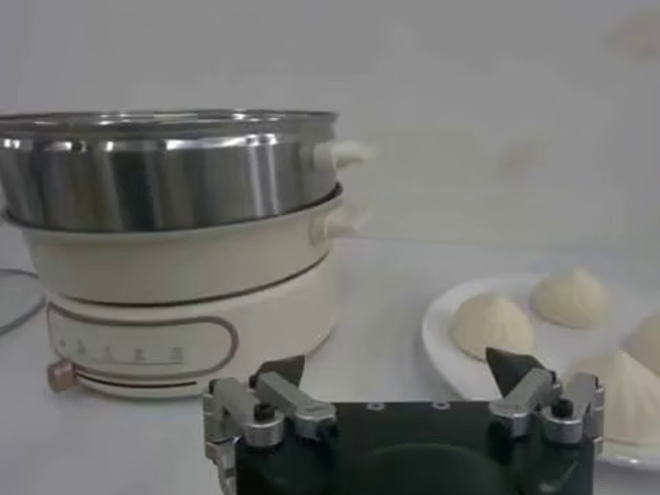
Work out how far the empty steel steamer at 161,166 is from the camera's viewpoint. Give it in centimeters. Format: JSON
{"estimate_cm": 31.5}
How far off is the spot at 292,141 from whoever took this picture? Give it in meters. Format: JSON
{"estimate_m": 0.363}
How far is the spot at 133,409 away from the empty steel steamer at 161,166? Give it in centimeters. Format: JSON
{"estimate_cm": 20.4}
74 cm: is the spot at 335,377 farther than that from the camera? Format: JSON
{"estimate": false}
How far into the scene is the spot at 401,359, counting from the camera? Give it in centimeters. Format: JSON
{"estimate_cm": 43.5}
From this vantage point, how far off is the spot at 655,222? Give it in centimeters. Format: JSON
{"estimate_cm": 65.4}
